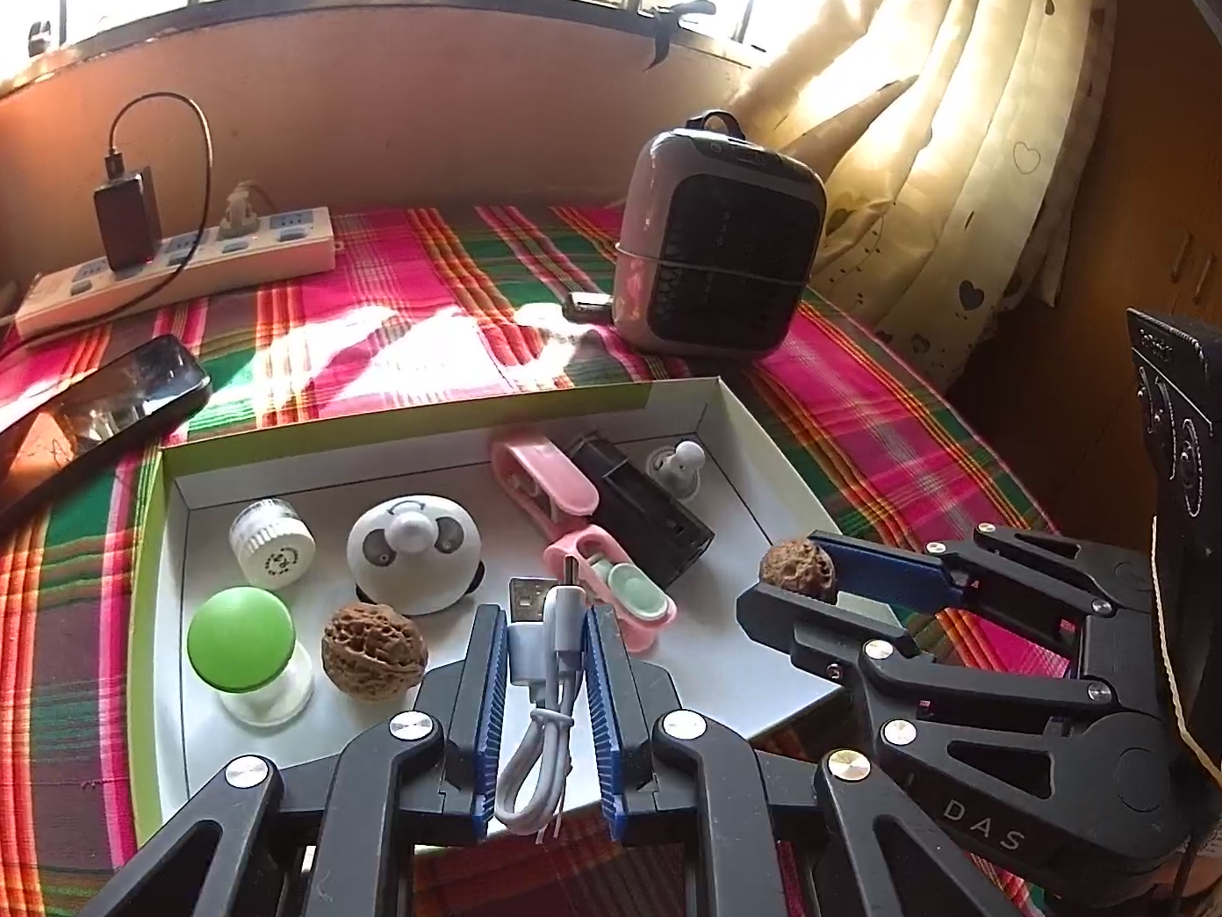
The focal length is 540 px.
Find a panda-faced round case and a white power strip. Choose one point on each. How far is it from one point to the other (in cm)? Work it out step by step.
Panda-faced round case: pixel (415, 554), depth: about 17.1 cm
White power strip: pixel (197, 270), depth: about 28.7 cm
Offset in the image plane: about 25.1 cm
Depth offset = 28.7 - 17.1 = 11.6 cm
Distance = sqrt(offset in the image plane^2 + depth offset^2) = sqrt(25.1^2 + 11.6^2) = 27.7 cm
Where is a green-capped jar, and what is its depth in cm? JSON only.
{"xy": [240, 647], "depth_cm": 12.6}
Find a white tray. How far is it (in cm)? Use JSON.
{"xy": [728, 659], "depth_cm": 18.2}
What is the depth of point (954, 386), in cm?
78.8
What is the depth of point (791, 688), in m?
0.176
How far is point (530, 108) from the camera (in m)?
0.428
